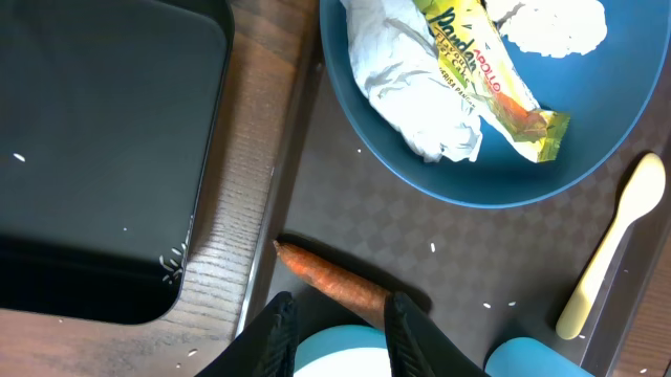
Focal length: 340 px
Tell the distance of the fingers tips to the yellow-green wrapper. Reply in plain English.
Answer:
Distance from the fingertips to the yellow-green wrapper: 7.2 inches.
Does the end effector need a leftward or rightward shift to align with the yellow spoon? Reply in plain English.
Answer:
Relative to my fingers, the yellow spoon is on my right.
how far ahead along the gripper direction is the brownish carrot
Reply in plain English.
Answer:
The remaining forward travel before the fingers are even with the brownish carrot is 3.9 inches.
depth from camera for the yellow spoon
Reply in plain English.
Answer:
From the lens, the yellow spoon is about 10.2 inches away.
